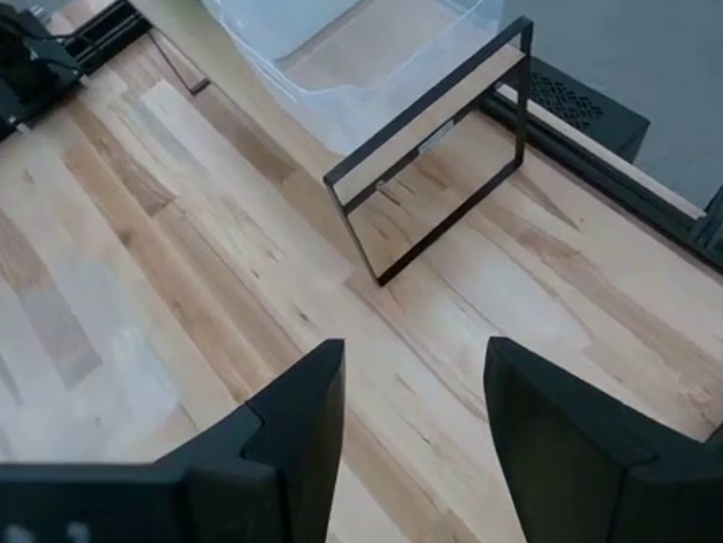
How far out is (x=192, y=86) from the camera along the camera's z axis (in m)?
0.715

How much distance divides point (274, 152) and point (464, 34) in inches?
12.35

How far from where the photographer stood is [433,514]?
43.2 cm

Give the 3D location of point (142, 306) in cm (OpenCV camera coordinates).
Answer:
(-24.0, 3.9, 57.9)

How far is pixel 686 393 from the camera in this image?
42.9 cm

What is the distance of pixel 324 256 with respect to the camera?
55.7 centimetres

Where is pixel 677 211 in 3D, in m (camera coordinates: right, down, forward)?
(0.292, -0.055, 0.479)

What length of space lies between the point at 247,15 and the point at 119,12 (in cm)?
52.0

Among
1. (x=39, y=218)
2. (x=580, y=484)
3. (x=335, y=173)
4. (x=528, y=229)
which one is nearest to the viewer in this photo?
(x=580, y=484)

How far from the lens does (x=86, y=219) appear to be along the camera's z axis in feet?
2.139

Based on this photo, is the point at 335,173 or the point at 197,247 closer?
the point at 335,173

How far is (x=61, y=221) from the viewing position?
2.163ft

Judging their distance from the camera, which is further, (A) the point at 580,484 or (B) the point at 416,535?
(B) the point at 416,535

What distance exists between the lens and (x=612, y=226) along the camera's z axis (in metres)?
0.502

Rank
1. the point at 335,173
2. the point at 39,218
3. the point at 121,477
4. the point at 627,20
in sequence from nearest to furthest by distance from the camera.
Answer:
the point at 121,477, the point at 335,173, the point at 39,218, the point at 627,20

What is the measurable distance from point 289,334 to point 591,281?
0.968 ft

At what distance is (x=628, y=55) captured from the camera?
61.32 inches

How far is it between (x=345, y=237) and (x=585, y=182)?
0.251 m

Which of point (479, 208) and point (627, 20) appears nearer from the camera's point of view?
point (479, 208)

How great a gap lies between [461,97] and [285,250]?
0.256 m

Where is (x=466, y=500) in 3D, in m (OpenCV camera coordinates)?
(0.087, 0.189, 0.431)

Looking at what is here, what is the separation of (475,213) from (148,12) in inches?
15.97

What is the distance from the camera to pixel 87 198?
66.6cm
